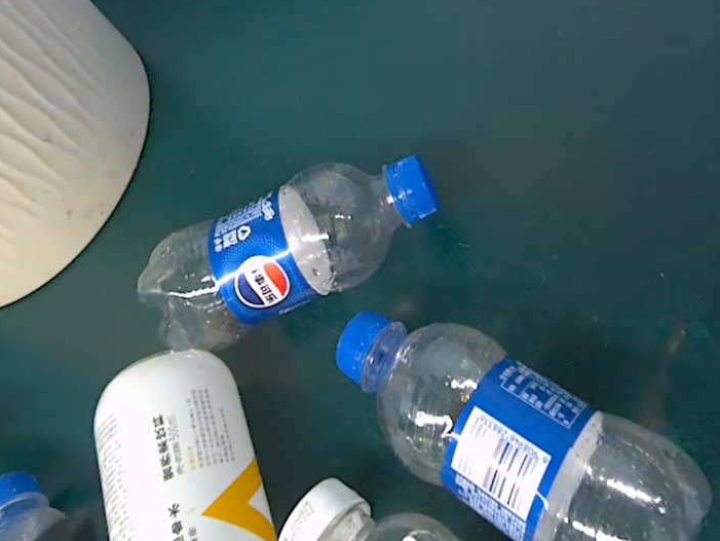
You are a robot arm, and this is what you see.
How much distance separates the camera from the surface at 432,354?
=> It's about 0.297 m away.
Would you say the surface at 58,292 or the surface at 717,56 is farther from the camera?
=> the surface at 58,292
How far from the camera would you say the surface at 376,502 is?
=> 0.344 m, roughly.
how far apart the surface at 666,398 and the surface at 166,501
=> Just about 0.219 m.
